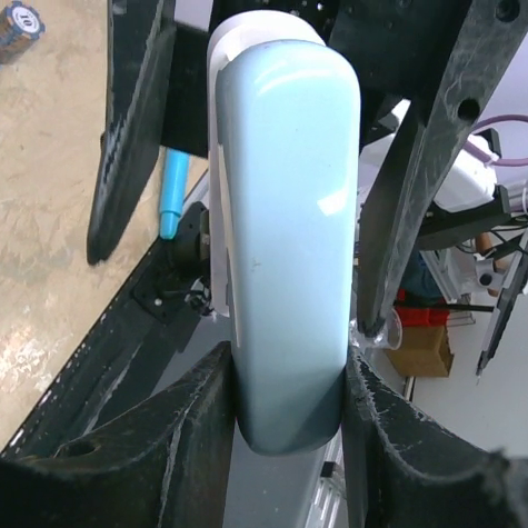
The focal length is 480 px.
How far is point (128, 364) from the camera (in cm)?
59.8
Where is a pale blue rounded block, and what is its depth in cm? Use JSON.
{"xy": [288, 83], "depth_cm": 9.1}
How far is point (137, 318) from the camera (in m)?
0.62
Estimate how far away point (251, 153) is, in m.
0.10
